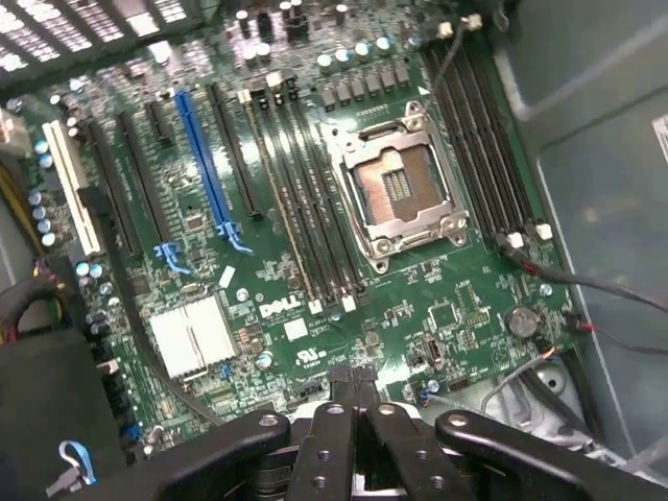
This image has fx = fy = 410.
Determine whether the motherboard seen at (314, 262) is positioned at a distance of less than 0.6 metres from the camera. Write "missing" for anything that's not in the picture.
Yes.
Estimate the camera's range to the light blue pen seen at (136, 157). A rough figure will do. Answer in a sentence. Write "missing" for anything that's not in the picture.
missing
